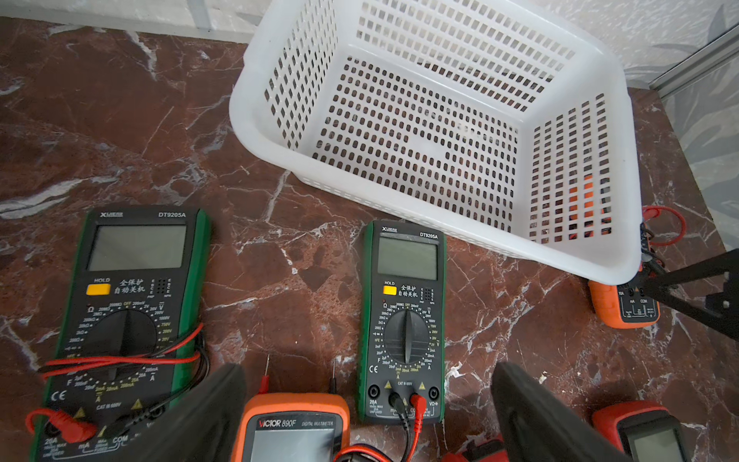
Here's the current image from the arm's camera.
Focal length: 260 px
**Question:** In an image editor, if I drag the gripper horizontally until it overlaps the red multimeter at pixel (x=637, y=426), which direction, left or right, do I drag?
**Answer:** Right.

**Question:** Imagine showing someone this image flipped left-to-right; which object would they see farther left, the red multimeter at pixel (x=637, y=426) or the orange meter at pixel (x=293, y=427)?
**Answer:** The red multimeter.

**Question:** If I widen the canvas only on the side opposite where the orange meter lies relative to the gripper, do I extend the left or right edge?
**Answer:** Right.

